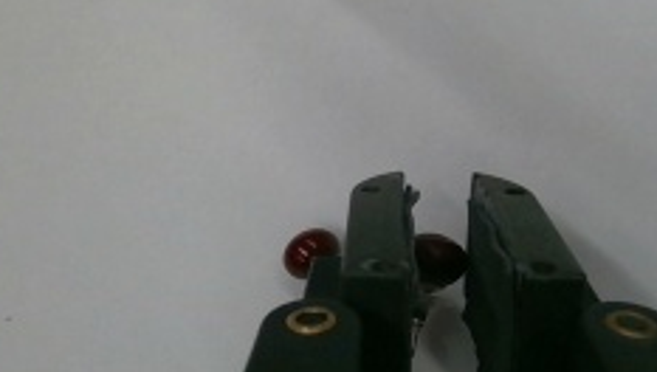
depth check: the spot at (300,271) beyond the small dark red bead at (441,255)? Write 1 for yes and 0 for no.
1

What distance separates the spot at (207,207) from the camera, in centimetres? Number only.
13.6

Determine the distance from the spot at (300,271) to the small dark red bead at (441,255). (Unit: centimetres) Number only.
3.6

